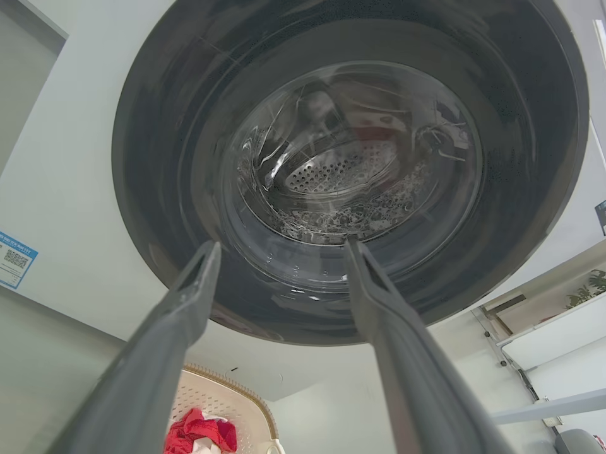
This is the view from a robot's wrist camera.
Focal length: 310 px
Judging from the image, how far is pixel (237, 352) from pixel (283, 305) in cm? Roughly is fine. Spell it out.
Sixteen centimetres.
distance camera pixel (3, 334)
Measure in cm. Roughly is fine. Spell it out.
Thirty-eight centimetres.
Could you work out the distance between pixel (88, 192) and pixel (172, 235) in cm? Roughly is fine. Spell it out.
Ten centimetres.
